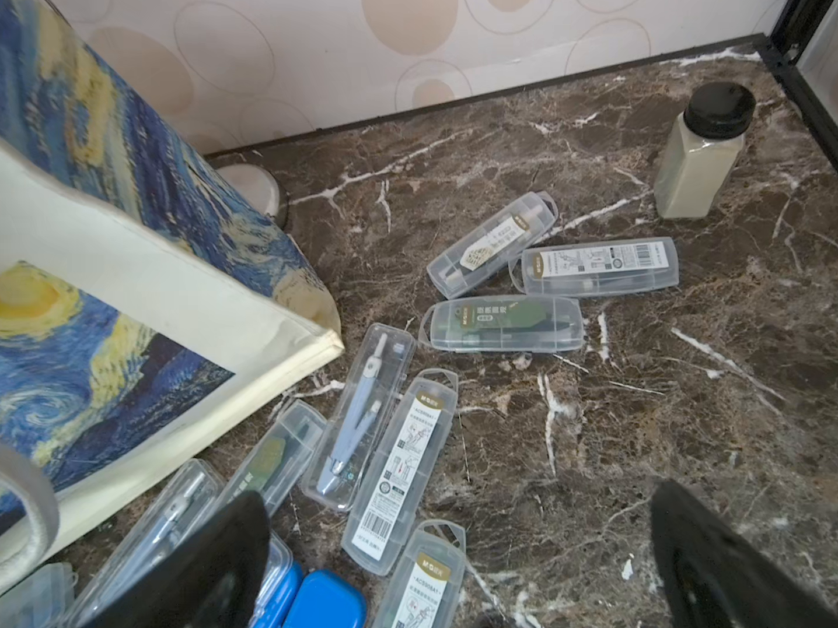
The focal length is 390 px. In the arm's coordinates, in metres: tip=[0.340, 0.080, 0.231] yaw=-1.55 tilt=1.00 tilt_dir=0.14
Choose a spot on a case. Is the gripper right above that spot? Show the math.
Case: at (391, 491)
Spot straight below the gripper: (516, 520)
Gap right in the picture ~ -0.090 m
Gap up in the picture ~ 0.017 m
Picture right, in the arm's axes = (cos(yaw), sin(yaw)) = (cos(-1.55), sin(-1.55)) = (0.021, -1.000)
Picture up, in the arm's axes = (-sin(yaw), cos(yaw)) = (1.000, 0.021)
Move = gap right * picture right + gap up * picture up = -0.090 * (0.021, -1.000) + 0.017 * (1.000, 0.021) = (0.015, 0.090) m
Target = tip + move = (0.340, 0.080) + (0.015, 0.090) = (0.355, 0.170) m
Length of the move = sqrt(0.015**2 + 0.090**2) = 0.091 m
Lined up (within 0.02 m)? 0.091 >= 0.02, so no
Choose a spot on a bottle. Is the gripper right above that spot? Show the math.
Bottle: at (706, 136)
Spot straight below the gripper: (516, 520)
Gap right in the picture ~ 0.157 m
Gap up in the picture ~ 0.223 m
Picture right, in the arm's axes = (cos(yaw), sin(yaw)) = (cos(-1.55), sin(-1.55)) = (0.021, -1.000)
Picture up, in the arm's axes = (-sin(yaw), cos(yaw)) = (1.000, 0.021)
Move = gap right * picture right + gap up * picture up = 0.157 * (0.021, -1.000) + 0.223 * (1.000, 0.021) = (0.226, -0.152) m
Target = tip + move = (0.340, 0.080) + (0.226, -0.152) = (0.566, -0.072) m
Length of the move = sqrt(0.226**2 + (-0.152)**2) = 0.272 m
Lined up (within 0.02 m)? 0.272 >= 0.02, so no
